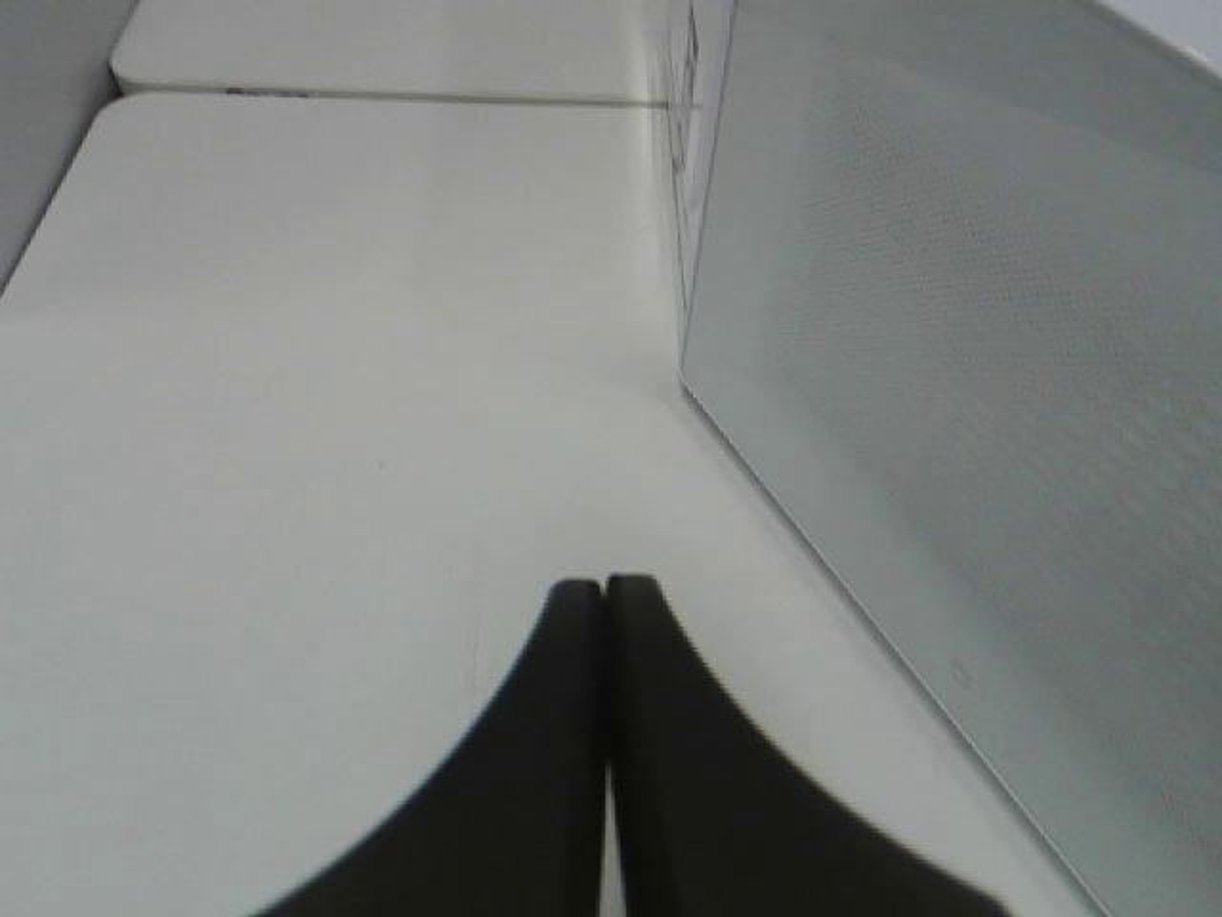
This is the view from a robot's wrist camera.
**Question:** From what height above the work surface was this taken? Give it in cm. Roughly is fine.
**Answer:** 36

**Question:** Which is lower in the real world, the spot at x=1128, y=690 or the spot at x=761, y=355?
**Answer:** spot at x=761, y=355

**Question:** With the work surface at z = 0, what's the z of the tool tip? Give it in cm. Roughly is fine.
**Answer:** 24

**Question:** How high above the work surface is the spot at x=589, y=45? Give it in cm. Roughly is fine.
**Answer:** 0

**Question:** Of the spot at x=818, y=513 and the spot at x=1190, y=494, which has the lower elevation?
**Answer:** spot at x=818, y=513

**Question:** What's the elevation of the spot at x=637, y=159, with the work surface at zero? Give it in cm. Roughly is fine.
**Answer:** 0

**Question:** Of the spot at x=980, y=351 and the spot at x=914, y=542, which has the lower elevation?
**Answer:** spot at x=914, y=542

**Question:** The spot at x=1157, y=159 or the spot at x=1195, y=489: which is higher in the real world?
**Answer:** spot at x=1157, y=159

